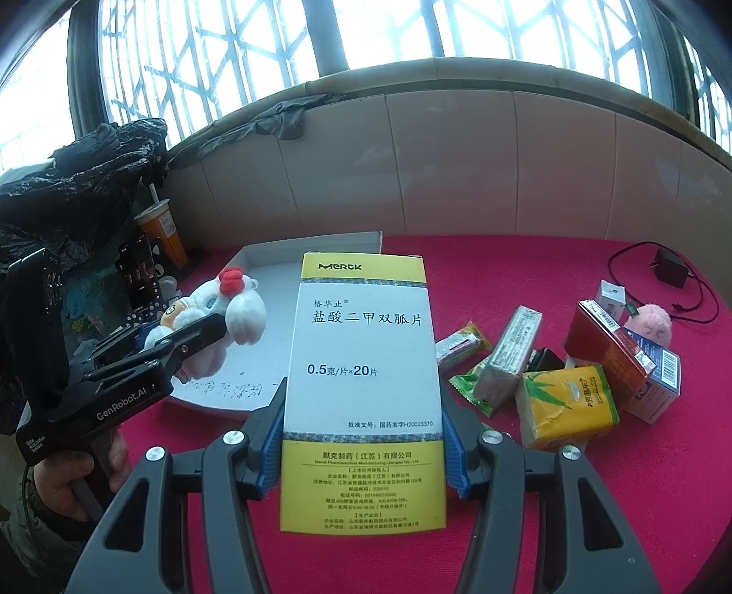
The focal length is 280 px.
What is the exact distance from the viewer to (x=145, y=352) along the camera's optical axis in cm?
12.9

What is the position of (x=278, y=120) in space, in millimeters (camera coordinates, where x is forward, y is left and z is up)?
(388, 143, 324)

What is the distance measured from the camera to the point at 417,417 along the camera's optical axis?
92 millimetres

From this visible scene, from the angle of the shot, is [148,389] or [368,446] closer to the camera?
[368,446]

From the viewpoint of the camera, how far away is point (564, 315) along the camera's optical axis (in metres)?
0.276

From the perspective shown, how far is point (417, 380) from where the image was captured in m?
0.099

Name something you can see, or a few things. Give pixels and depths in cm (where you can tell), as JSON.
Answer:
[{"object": "plush toy", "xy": [228, 306], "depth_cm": 17.6}, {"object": "tray", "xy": [274, 255], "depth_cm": 47.8}, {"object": "pink plush ball", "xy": [649, 324]}, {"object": "orange tissue pack", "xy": [567, 406], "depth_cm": 14.4}, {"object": "red box", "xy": [608, 352]}]

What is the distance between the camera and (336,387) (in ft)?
0.317

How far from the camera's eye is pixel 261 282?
1.471 feet

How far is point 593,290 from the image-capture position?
0.294m

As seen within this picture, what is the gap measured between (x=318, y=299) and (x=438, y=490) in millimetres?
86

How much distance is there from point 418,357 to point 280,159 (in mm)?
478

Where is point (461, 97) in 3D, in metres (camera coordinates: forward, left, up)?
(0.314, -0.149, 0.320)

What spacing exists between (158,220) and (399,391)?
1.948ft

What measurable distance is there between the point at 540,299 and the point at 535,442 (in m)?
0.225

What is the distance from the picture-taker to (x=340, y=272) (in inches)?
4.82

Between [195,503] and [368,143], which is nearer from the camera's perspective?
[195,503]

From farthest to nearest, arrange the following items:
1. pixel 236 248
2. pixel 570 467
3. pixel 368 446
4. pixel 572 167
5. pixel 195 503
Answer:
pixel 236 248, pixel 572 167, pixel 195 503, pixel 368 446, pixel 570 467
